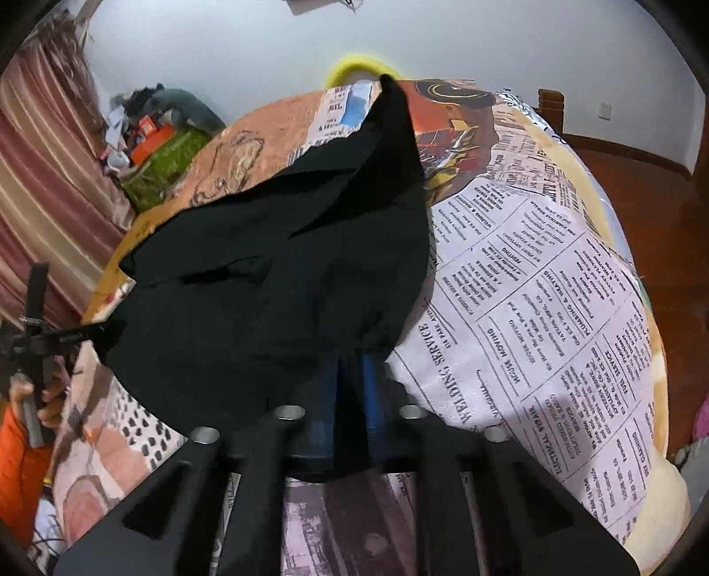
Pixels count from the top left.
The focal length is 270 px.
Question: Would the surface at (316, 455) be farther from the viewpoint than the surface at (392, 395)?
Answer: No

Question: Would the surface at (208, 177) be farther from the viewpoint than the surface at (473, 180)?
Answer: Yes

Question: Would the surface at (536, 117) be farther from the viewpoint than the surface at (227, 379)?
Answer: Yes

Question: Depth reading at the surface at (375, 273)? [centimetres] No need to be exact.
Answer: 16 centimeters

